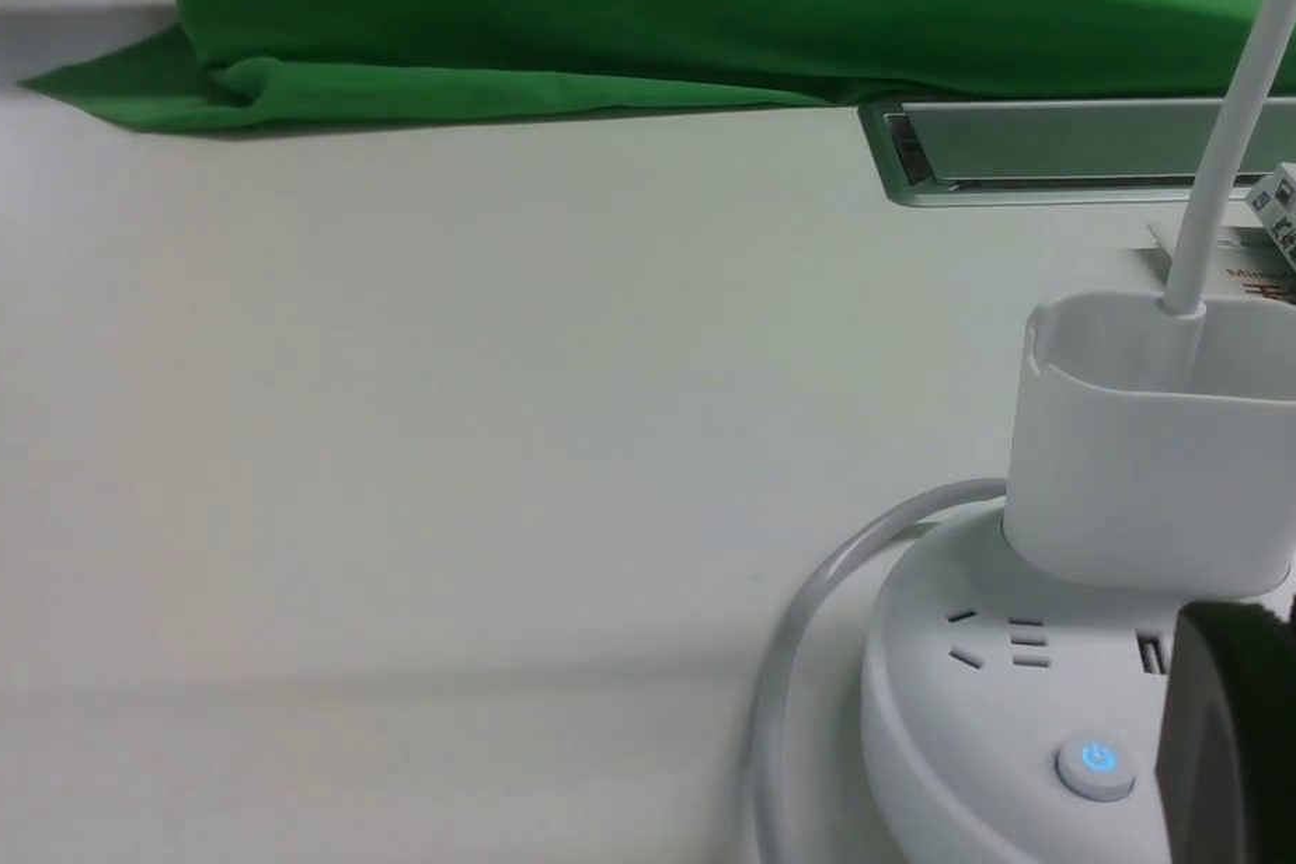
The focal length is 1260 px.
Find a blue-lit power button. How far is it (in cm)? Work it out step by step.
Location: (1093, 763)
Edge pixels: (1056, 766), (1131, 766)
Span in the image = 1131 - 1056 = 75 px
Actual span: about 1.5 cm
Distance = focal length * actual span / span in the image = 1260 * 1.5 / 75 = 25.2 cm
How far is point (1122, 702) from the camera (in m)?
0.273
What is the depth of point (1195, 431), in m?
0.275
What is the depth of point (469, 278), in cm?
48.4
